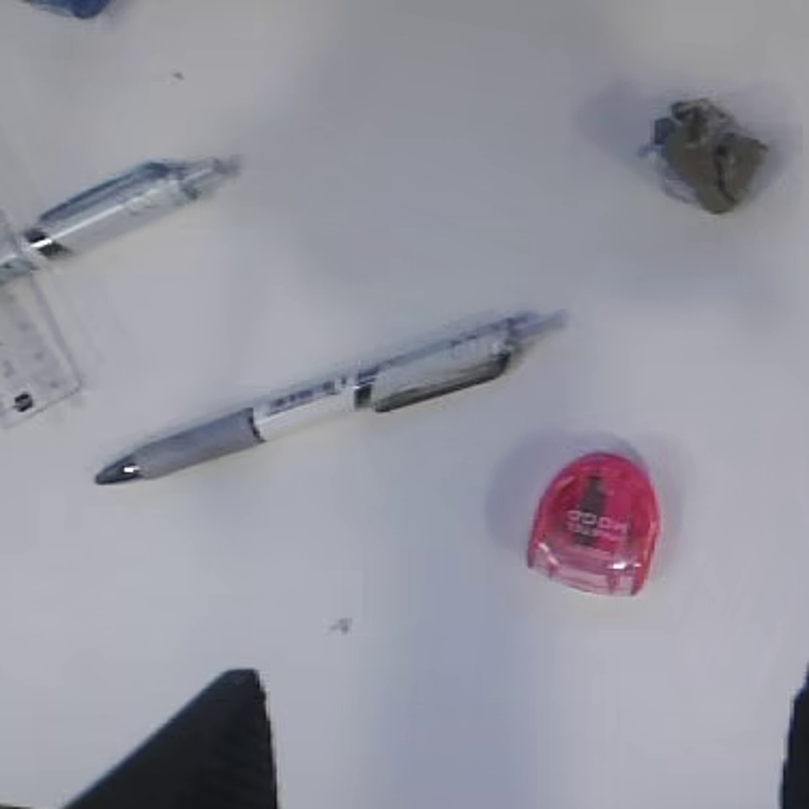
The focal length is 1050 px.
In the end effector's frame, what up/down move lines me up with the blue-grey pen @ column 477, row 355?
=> 0.024 metres down
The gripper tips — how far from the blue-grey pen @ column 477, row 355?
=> ~0.201 metres
